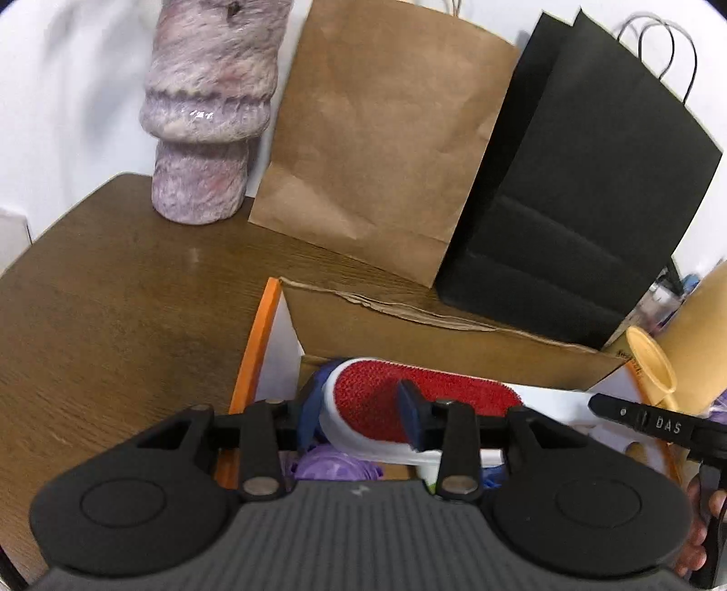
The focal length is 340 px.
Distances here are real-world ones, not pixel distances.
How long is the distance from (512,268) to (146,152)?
18.54 inches

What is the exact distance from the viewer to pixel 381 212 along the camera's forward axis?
12.51 inches

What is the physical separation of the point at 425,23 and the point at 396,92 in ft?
0.248

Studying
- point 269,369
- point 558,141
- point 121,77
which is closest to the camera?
point 269,369

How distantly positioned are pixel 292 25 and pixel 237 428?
13.93 inches

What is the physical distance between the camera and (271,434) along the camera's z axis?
0.081 meters

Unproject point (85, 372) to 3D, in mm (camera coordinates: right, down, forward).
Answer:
(-185, 46, 167)

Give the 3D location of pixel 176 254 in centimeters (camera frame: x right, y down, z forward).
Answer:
(-16.9, -4.4, 27.3)

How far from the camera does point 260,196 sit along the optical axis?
0.332 m

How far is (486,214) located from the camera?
284 millimetres

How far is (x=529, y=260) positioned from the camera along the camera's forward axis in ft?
1.000

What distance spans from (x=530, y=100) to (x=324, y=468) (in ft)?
1.022

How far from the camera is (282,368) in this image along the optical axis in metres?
0.178

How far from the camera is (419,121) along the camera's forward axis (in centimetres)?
27.0

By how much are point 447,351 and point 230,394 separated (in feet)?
0.484

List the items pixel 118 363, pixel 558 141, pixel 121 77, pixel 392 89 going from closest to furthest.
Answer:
pixel 118 363 < pixel 558 141 < pixel 392 89 < pixel 121 77

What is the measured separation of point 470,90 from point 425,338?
0.222 meters

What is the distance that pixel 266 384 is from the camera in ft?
0.498

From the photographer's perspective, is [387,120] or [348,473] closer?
[348,473]

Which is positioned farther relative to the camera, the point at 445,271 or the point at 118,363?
the point at 445,271

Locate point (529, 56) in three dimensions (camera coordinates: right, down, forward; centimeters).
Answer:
(15.6, -23.0, 22.5)

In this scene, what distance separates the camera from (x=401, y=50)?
239 millimetres

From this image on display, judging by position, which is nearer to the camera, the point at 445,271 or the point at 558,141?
the point at 558,141
